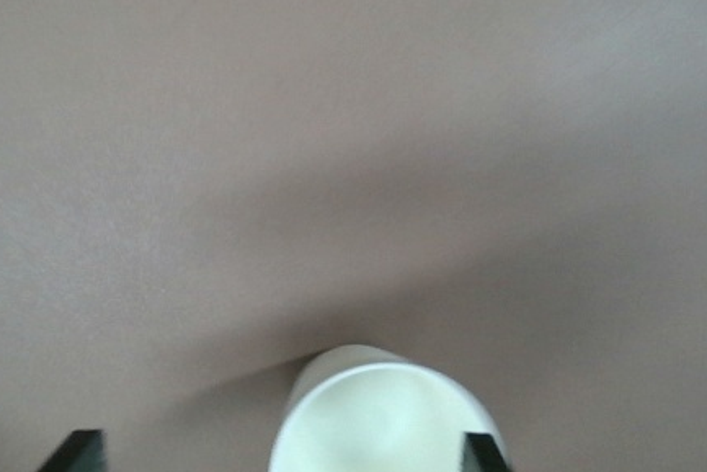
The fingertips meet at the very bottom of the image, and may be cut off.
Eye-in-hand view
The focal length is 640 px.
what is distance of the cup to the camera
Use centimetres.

I'd say 27.6 cm.

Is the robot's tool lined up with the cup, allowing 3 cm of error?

no

